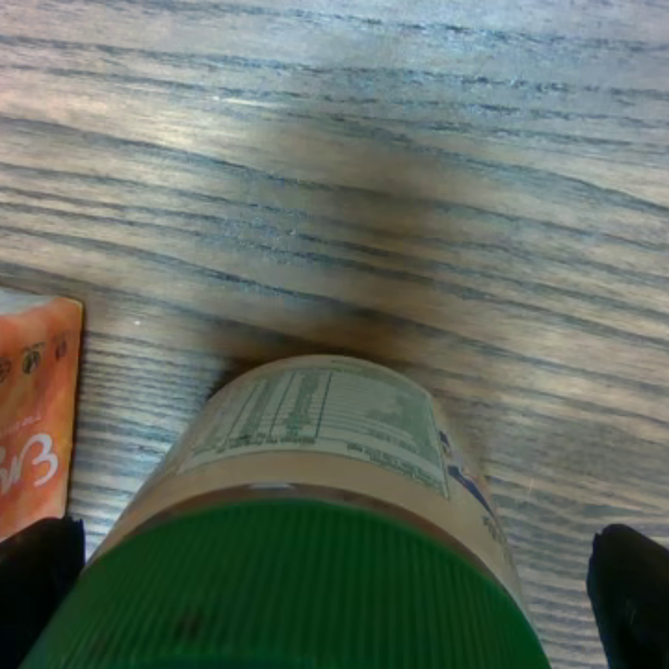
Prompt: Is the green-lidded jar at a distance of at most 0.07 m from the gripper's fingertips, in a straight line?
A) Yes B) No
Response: A

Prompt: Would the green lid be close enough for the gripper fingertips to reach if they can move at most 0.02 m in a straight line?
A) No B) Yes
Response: A

